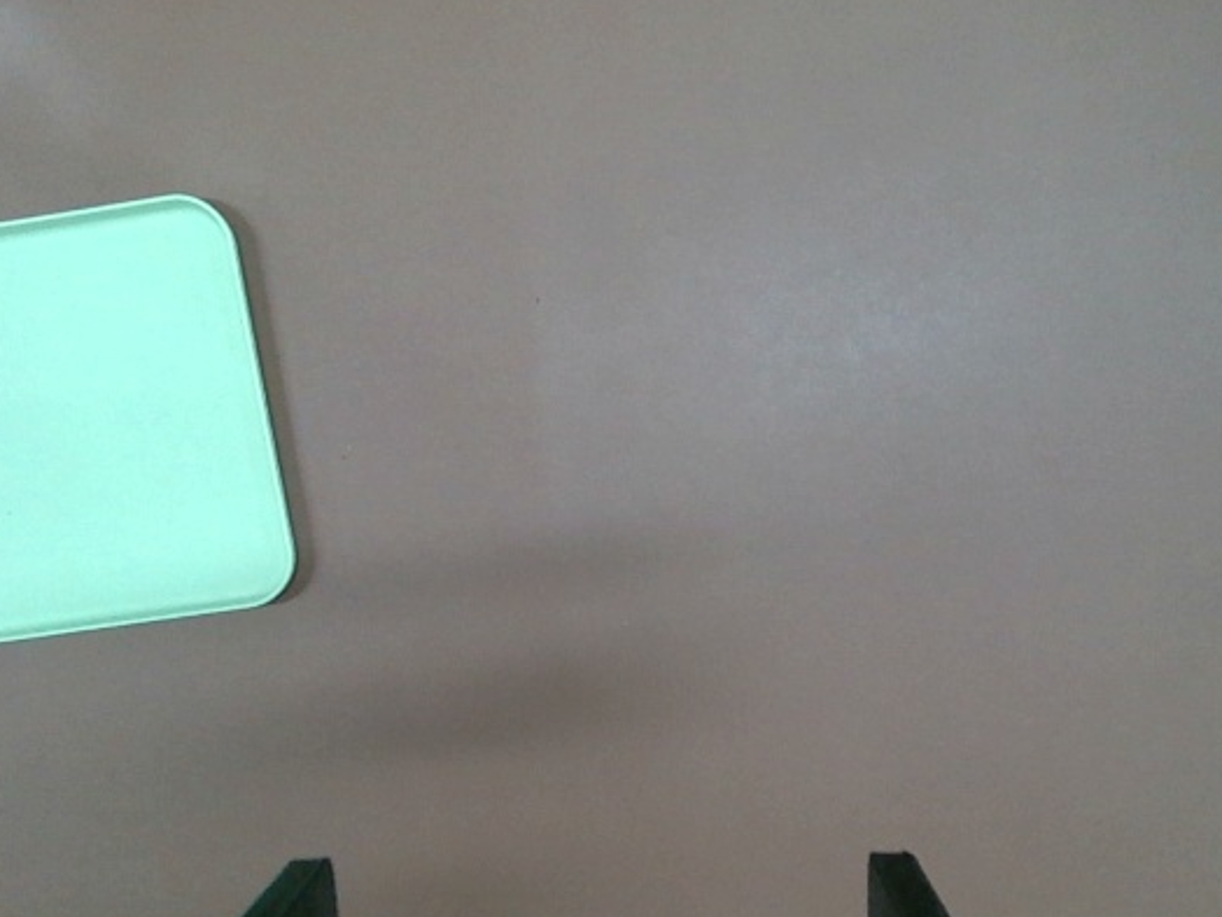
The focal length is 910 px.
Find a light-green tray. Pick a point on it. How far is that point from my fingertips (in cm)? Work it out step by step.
Where the fingertips would meet: at (604, 869), depth ≈ 16.4 cm
Light-green tray: at (94, 467), depth ≈ 59.2 cm
Ahead = object depth − fingertip depth = 59.2 − 16.4 = 42.8 cm
Right of the fingertips ≈ -36.6 cm
Down from the fingertips ≈ -10.8 cm
Distance = √(ahead² + right² + down²) = √(42.8² + (-36.6)² + (-10.8)²) = 57.3 cm
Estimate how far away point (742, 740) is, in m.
0.607
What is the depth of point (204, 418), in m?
0.586
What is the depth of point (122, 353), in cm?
58.2
